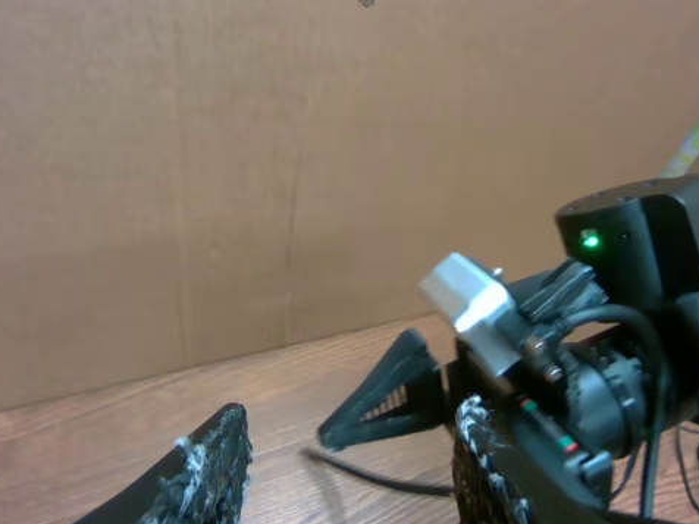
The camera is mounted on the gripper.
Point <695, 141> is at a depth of 83.2 centimetres.
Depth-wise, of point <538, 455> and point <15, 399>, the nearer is point <538, 455>.
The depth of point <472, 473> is 8.2 centimetres.
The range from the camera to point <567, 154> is 72.3 centimetres.
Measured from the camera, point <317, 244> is 65.4 centimetres away.
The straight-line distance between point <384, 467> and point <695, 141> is 77.5 centimetres.
